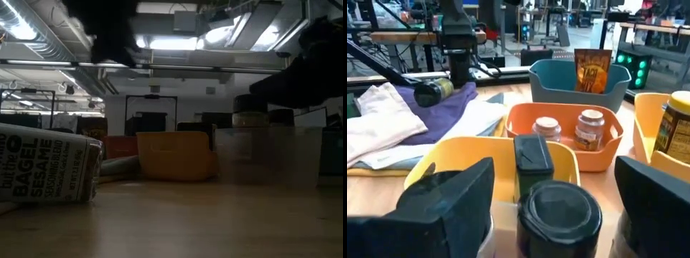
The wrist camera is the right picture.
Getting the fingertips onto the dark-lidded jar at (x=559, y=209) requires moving 1 mm to the right, 11 mm down and 15 mm back.
